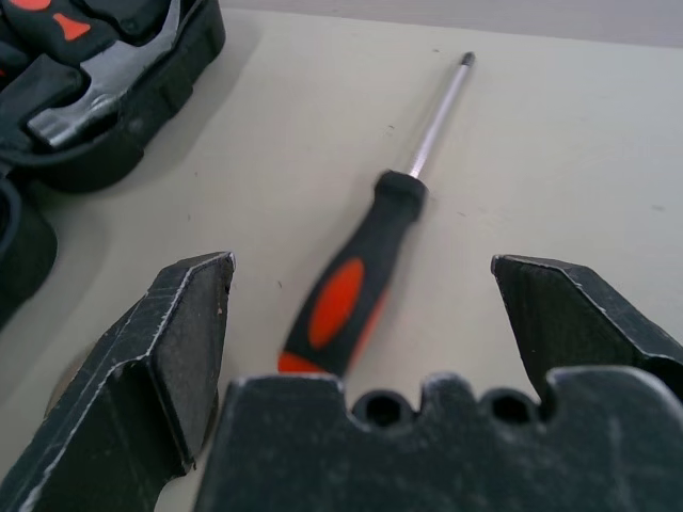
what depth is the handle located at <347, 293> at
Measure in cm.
15.3 cm.

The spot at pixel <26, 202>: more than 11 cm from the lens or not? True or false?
True.

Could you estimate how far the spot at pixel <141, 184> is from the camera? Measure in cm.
20.8 cm.

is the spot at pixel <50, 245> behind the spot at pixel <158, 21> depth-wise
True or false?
False.

